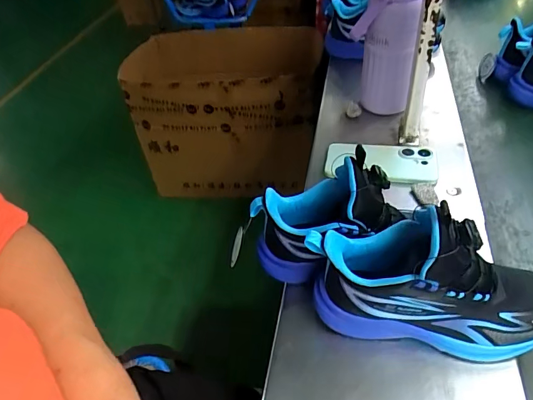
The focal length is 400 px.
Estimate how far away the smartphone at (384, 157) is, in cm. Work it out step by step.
Edges: (325, 162), (438, 167)
Actual size across the view ≈ 17.1 cm
Size in the image = sqrt((438 - 325)^2 + (167 - 162)^2) = 113 px
Depth = focal length * actual size / size in the image = 400 * 17.1 / 113 = 60.5 cm
